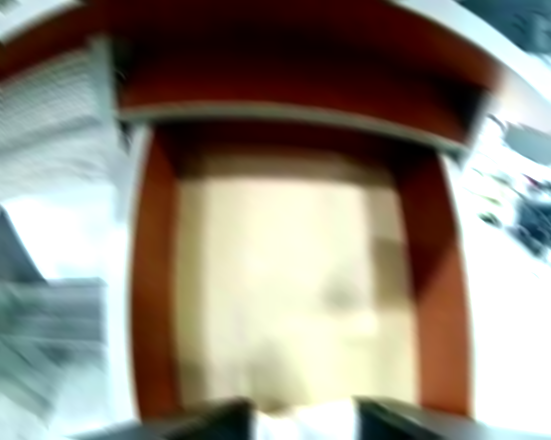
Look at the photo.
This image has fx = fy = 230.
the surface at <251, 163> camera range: 171 mm
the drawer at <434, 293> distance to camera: 121 mm
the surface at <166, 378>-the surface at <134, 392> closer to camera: the surface at <134, 392>
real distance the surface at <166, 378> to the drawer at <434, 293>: 171 mm
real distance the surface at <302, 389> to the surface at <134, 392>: 97 mm
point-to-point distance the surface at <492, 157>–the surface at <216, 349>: 2852 mm
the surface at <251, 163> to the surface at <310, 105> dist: 69 mm
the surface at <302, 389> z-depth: 114 mm
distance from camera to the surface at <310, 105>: 114 mm
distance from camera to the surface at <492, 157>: 1783 mm
